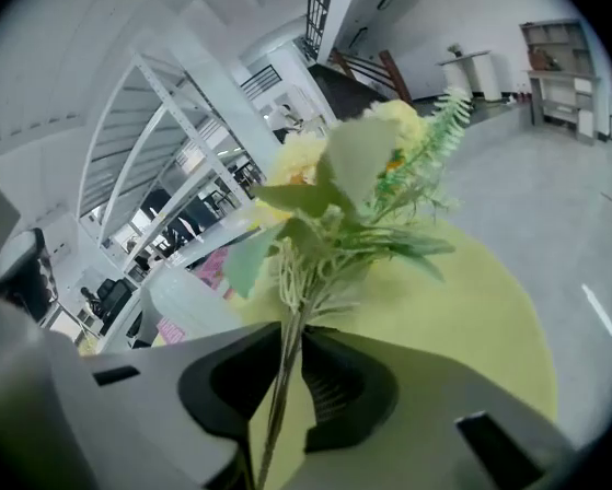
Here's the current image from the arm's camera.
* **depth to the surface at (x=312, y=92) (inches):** 91.9
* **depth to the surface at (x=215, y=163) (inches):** 29.2
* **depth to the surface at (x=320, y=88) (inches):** 86.2
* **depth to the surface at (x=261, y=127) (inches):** 40.0
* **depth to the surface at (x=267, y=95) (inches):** 187.6
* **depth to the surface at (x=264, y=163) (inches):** 45.7
